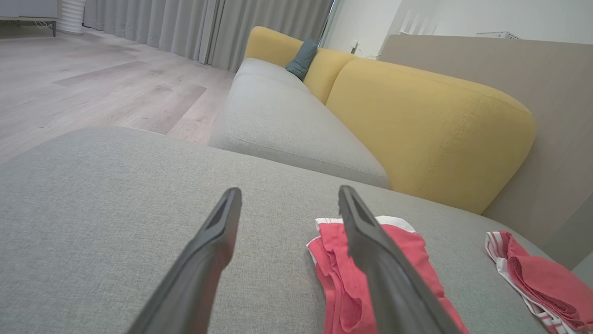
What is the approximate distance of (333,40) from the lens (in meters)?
3.007

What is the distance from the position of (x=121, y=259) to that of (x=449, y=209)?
66.1 centimetres

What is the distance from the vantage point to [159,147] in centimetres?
40.3

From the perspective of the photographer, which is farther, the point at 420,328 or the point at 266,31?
the point at 266,31

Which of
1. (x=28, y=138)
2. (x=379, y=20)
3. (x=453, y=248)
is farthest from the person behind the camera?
(x=379, y=20)

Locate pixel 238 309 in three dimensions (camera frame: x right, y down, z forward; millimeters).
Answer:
(-50, 124, 207)

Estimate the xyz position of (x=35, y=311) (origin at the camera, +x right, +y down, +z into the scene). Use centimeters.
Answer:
(-18.6, 10.2, 15.5)

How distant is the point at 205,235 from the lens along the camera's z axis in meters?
0.078

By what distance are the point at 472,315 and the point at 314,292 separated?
8.16 inches

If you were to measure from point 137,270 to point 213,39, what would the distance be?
12.573 feet

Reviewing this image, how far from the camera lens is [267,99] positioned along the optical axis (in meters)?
1.011

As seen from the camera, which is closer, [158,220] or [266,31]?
[158,220]

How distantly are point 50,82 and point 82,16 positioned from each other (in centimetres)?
192.6

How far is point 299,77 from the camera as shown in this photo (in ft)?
7.981

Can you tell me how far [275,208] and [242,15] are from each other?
372.9cm

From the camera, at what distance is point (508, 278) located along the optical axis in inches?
14.91

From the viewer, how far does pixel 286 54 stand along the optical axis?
2.722 m

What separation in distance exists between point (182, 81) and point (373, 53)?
5.534ft

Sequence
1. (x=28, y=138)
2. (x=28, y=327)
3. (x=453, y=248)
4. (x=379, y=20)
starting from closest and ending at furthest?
(x=28, y=327) → (x=453, y=248) → (x=28, y=138) → (x=379, y=20)

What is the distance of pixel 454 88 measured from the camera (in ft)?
2.438

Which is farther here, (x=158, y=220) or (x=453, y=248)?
(x=453, y=248)

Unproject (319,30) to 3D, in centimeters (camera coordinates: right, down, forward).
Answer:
(33.1, -195.4, 356.4)

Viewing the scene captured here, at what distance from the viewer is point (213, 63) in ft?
11.578
